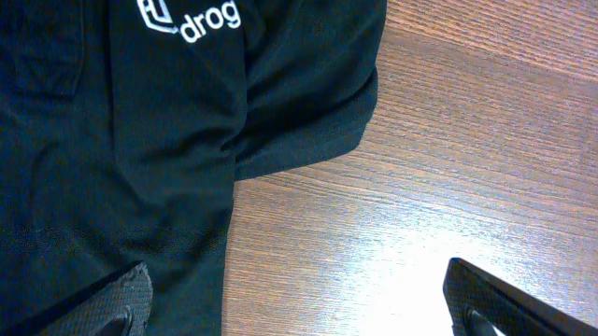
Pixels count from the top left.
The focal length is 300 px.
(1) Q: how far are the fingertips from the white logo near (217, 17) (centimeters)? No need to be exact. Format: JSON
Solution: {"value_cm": 12}
